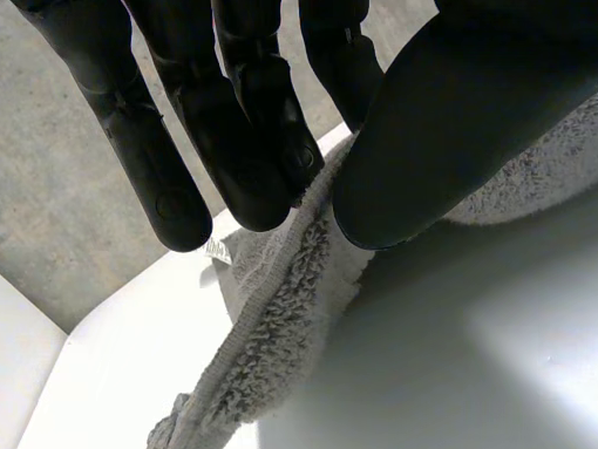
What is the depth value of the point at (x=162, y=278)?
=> 54.0 centimeters.
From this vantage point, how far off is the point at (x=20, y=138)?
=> 54.6 centimeters.
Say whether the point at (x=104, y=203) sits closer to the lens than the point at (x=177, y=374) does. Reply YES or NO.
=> NO.
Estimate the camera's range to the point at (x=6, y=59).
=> 52.3 centimeters.
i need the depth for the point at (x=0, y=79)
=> 52.6 centimeters.
